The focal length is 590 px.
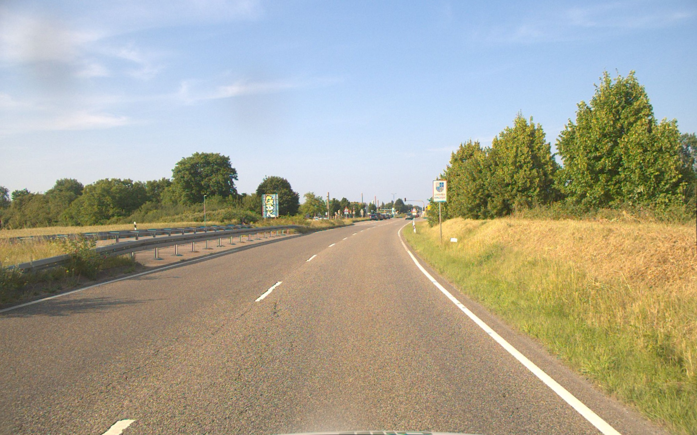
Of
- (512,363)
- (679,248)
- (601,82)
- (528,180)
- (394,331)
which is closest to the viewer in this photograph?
(512,363)

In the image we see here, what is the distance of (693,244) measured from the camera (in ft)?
27.2

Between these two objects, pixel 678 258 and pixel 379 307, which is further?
pixel 379 307

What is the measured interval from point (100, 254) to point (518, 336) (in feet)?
31.4

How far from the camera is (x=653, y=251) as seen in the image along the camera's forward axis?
9.19 metres

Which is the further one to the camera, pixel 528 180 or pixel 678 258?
pixel 528 180

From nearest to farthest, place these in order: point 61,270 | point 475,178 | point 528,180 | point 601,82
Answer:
point 61,270 < point 601,82 < point 528,180 < point 475,178

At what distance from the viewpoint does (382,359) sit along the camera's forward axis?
630cm

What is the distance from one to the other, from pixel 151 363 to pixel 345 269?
10589 millimetres

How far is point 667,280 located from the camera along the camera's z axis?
7925mm

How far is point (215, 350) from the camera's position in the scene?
6.54 m

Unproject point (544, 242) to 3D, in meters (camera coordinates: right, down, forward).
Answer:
(4.56, 0.66, 14.07)

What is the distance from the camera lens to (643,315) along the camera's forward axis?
7073 mm

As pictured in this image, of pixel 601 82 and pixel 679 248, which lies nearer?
pixel 679 248

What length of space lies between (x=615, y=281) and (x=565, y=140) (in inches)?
472

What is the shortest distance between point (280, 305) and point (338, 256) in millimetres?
11570

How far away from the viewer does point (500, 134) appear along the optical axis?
35001mm

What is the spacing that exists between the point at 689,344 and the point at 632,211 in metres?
10.5

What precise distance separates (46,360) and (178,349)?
1325 millimetres

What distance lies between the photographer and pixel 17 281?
10.5m

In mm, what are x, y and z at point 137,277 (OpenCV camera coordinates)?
(-5100, 1432, 13752)

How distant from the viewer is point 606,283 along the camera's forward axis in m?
8.66

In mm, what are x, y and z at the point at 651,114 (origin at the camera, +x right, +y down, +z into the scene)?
(9573, -3052, 18887)
